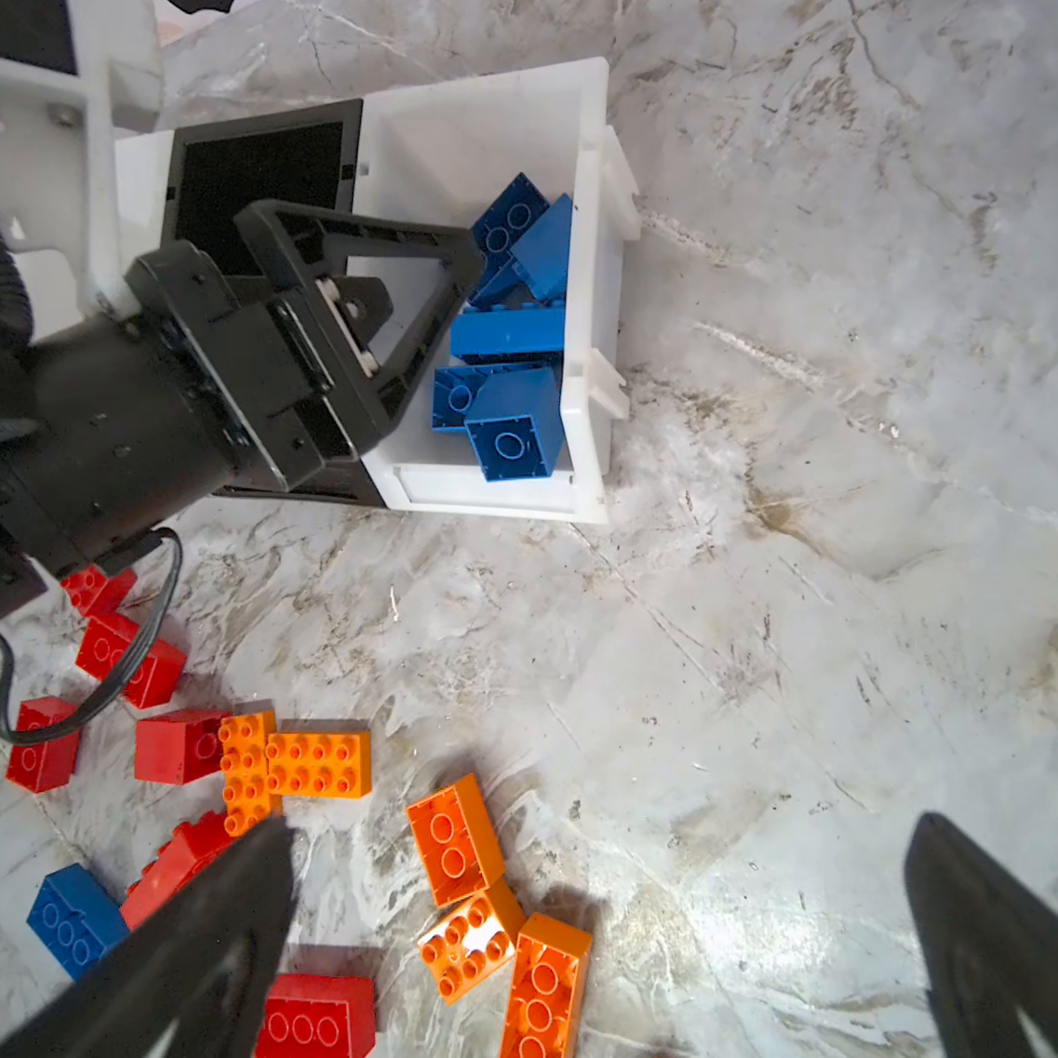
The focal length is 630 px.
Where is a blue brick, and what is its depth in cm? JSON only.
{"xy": [542, 249], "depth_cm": 30.9}
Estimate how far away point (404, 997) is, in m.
0.336
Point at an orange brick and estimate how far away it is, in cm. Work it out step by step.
Pixel: (468, 944)
Opposite edges: (433, 973), (518, 905)
Size in the image = √((518 − 433)² + (973 − 905)²) = 109 px
Real size ≈ 5.3 cm
Distance = focal length × real size ÷ size in the image = 630 × 5.3 ÷ 109 = 30.6 cm
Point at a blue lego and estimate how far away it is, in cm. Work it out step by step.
Pixel: (512, 420)
Opposite edges: (508, 371), (517, 477)
Size in the image = √((517 − 508)² + (477 − 371)²) = 106 px
Real size ≈ 4.6 cm
Distance = focal length × real size ÷ size in the image = 630 × 4.6 ÷ 106 = 27.3 cm
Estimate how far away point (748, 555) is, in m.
0.301
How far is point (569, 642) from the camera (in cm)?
32.4
